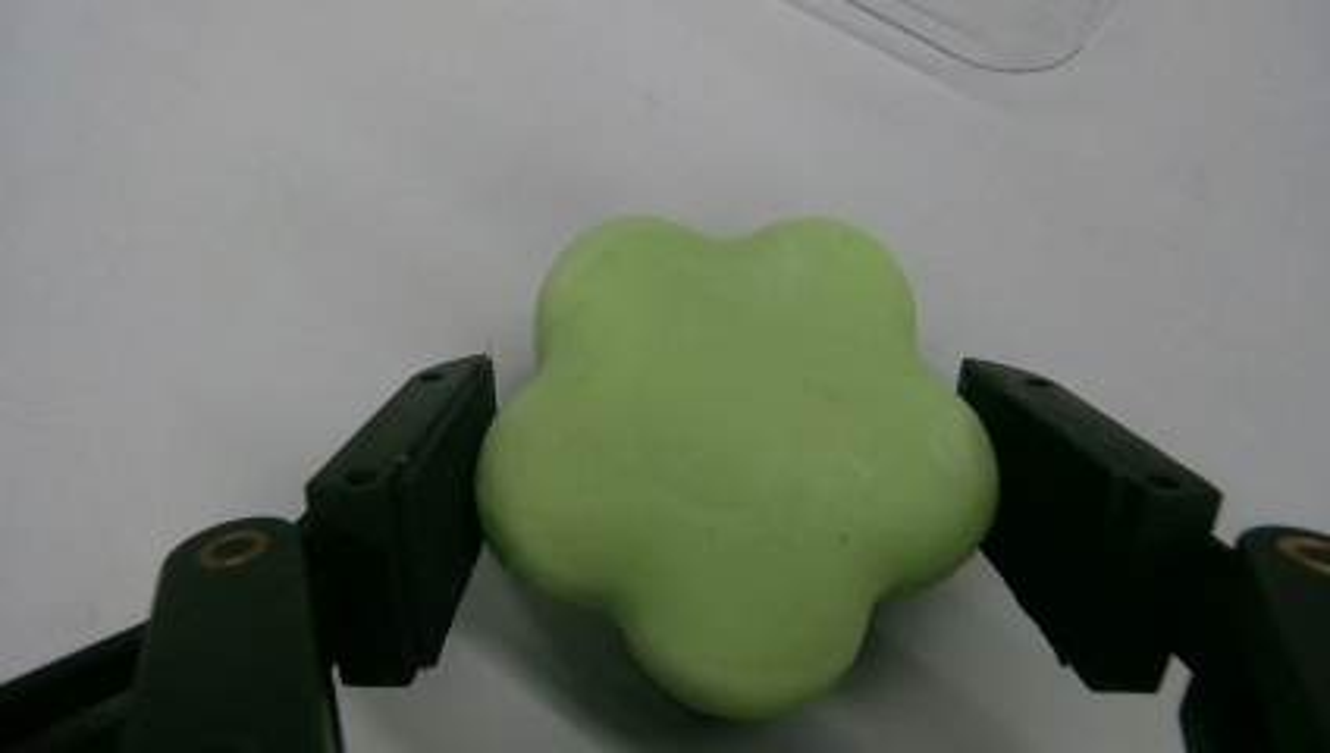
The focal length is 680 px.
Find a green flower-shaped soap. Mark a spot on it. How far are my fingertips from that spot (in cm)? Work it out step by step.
Where the fingertips would meet: at (717, 416), depth ~ 11.2 cm
Green flower-shaped soap: at (735, 478), depth ~ 6.9 cm
Forward = object depth - fingertip depth = 6.9 - 11.2 = -4.3 cm
Right of the fingertips ~ -0.2 cm
Down from the fingertips ~ 0.4 cm
Total distance = sqrt(forward**2 + right**2 + down**2) = sqrt((-4.3)**2 + (-0.2)**2 + 0.4**2) = 4.3 cm
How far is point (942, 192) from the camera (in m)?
0.13
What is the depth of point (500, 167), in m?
0.13
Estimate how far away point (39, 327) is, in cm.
11.3
